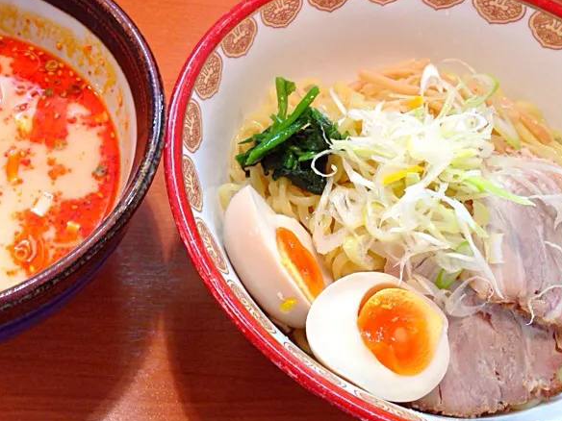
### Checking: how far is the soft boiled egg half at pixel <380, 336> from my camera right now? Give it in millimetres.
About 336 millimetres

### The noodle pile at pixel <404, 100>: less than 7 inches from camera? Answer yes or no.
No

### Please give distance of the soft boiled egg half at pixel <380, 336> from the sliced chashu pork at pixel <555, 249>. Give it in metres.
About 0.081 metres

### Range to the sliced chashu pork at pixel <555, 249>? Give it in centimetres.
About 36.3 centimetres

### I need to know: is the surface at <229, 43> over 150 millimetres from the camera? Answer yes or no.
Yes

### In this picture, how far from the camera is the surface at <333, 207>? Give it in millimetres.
About 374 millimetres

